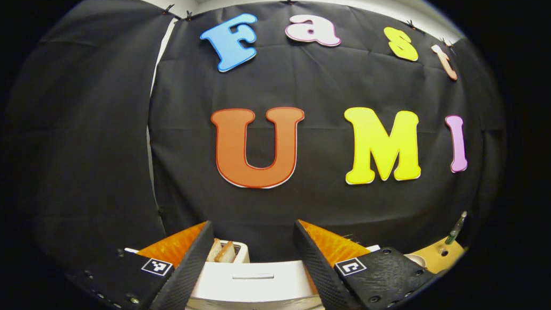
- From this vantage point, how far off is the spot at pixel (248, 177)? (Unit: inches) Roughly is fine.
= 22
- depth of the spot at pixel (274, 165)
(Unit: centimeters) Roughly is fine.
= 55
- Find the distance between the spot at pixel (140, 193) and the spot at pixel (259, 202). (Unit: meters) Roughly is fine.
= 0.49
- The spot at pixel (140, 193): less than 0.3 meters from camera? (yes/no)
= no
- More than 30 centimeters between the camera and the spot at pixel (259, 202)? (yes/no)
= yes
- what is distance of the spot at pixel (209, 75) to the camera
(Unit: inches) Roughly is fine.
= 22
